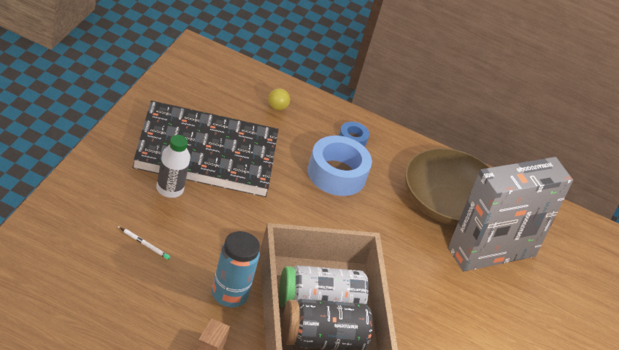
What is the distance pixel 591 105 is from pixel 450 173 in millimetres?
948

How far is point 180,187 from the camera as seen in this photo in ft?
7.580

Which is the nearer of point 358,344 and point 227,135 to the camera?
point 358,344

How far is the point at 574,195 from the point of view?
3508mm

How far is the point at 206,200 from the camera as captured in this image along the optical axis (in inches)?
91.88

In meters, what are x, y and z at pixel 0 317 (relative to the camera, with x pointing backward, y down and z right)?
(-2.051, 0.227, -0.491)

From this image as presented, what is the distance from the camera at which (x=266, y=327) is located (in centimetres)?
212.6

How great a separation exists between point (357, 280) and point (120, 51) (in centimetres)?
184.7

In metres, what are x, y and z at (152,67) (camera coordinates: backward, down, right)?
(-2.567, -0.214, -0.311)

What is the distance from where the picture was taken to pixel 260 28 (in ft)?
13.230

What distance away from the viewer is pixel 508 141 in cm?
349.1

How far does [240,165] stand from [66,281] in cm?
42.0

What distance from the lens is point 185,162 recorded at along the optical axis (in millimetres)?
2271

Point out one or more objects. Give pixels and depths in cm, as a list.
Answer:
- book (210, 147): 240.3 cm

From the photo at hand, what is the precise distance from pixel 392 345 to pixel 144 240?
471 mm

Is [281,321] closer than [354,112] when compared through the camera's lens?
Yes

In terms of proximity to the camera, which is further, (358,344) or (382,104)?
(382,104)

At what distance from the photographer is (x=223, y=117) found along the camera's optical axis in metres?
2.472
